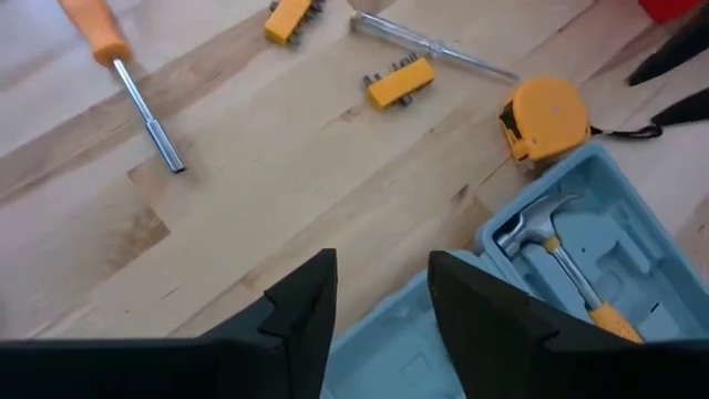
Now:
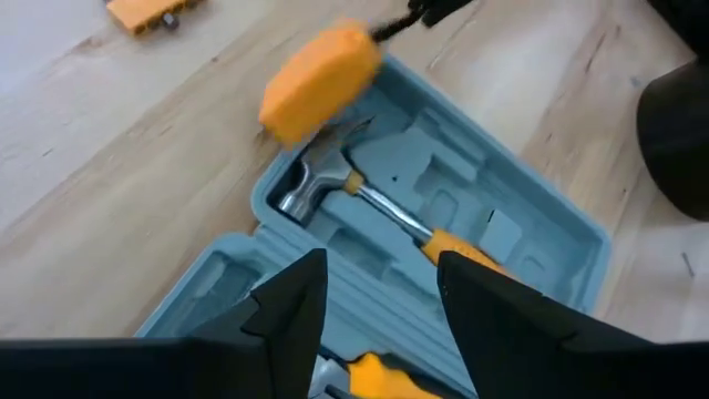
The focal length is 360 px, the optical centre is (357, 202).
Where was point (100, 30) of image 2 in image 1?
[357, 104]
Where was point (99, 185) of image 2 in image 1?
[346, 218]
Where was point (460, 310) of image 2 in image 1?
on the gripper
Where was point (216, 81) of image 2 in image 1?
[430, 149]
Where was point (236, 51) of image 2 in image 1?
[446, 126]
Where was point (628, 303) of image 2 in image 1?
out of view
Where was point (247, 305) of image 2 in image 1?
on the gripper
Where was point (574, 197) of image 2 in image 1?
out of view
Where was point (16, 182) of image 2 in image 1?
[298, 207]
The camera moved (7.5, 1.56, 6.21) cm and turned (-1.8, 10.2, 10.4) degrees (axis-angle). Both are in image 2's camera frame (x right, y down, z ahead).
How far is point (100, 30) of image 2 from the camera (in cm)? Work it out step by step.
Match in image 1: (357, 104)
Lens distortion: small
With the camera's turn undone = (357, 104) rotated by (1.8, -10.2, -10.4) degrees = (273, 97)
Shift in x = 273 − 100 = 173 px
Pixels from centre = 273 − 357 = -84 px
Depth = (focal length × move right − pixels from centre × move ahead) ÷ shift = (360 × 7.5 − (-84) × 6.21) ÷ 173 = (2700 − (-521.64)) ÷ 173 = 3221.64 ÷ 173 = 18.6 cm
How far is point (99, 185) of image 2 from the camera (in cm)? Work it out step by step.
Match in image 1: (346, 218)
Lens distortion: small
With the camera's turn undone = (346, 218) rotated by (1.8, -10.2, -10.4) degrees = (283, 215)
Shift in x = 283 − 99 = 184 px
Pixels from centre = 283 − 357 = -74 px
Depth = (focal length × move right − pixels from centre × move ahead) ÷ shift = (360 × 7.5 − (-74) × 6.21) ÷ 184 = (2700 − (-459.54)) ÷ 184 = 3159.54 ÷ 184 = 17.2 cm
